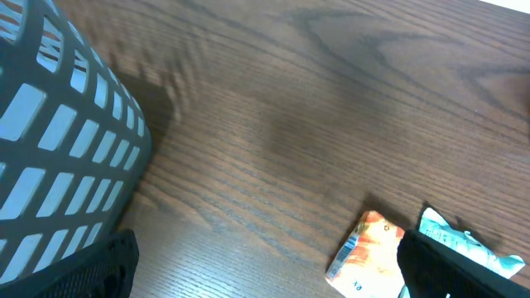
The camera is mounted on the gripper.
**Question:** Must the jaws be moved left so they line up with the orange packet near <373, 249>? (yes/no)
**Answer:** no

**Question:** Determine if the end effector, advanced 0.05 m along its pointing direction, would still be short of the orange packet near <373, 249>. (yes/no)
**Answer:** yes

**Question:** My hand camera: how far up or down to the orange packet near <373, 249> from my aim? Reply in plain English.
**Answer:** 0.104 m down in the tool frame.

